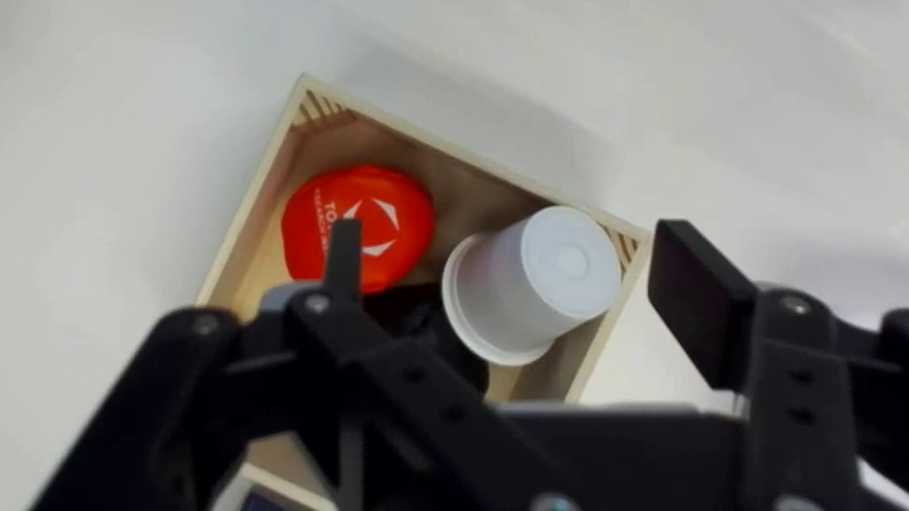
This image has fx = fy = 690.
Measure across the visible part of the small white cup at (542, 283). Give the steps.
Physical span ≈ 6.1 cm
Edge pixels: (448, 319), (617, 255)
Apparent span = √((617 - 448)² + (319 - 255)²) = 181 px
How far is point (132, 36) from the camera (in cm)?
29.8
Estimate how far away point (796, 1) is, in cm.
29.2
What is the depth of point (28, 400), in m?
0.303
